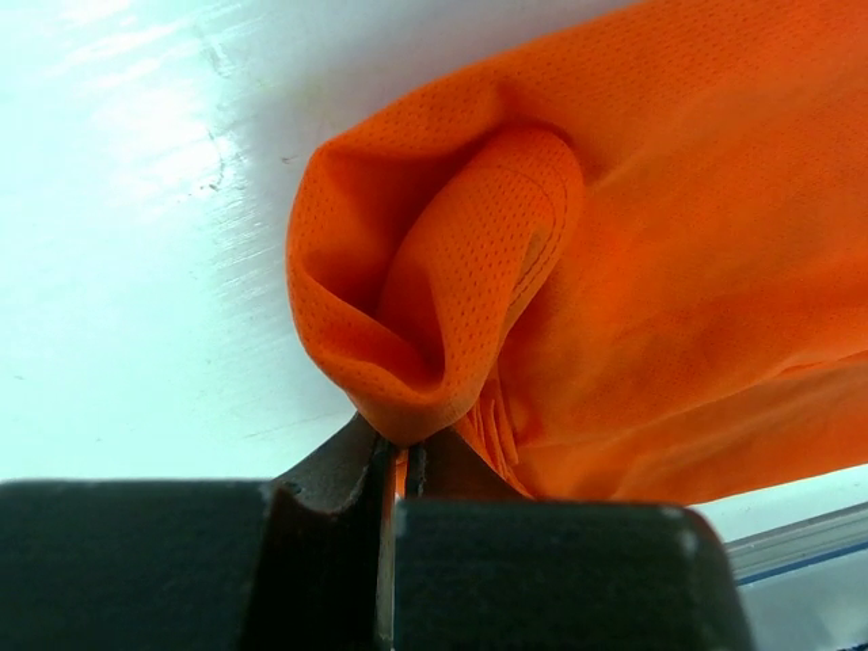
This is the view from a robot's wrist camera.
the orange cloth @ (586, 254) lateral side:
Right.
